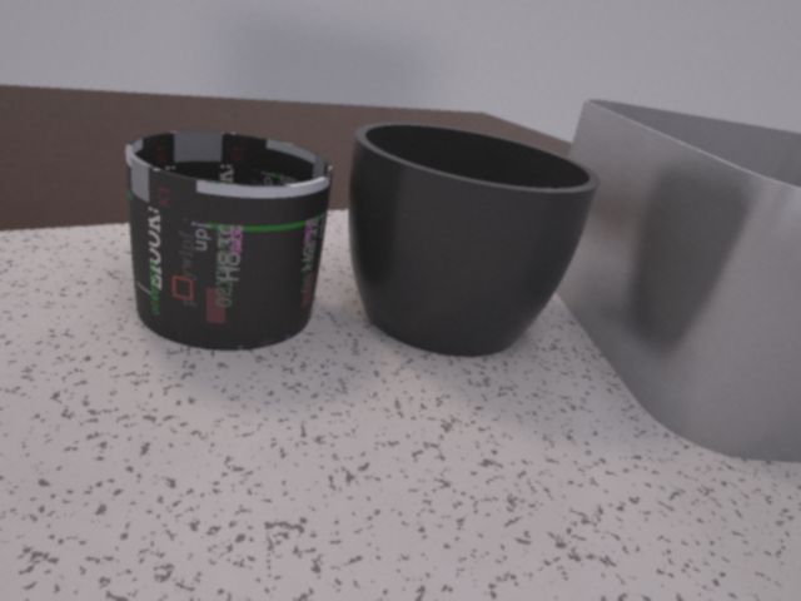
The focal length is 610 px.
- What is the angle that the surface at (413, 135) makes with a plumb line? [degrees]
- 0 deg
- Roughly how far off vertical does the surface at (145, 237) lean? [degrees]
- 1 deg
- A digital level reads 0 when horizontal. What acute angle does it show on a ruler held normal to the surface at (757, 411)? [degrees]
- 0 deg
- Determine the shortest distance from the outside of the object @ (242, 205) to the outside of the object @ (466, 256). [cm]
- 1.0 centimetres
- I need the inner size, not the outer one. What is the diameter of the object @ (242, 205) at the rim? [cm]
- 8.8 centimetres
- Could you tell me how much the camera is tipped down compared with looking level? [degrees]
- 26 deg
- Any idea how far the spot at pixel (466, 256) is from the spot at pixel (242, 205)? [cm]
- 9.8 centimetres
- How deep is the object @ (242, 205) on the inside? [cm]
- 7.3 centimetres
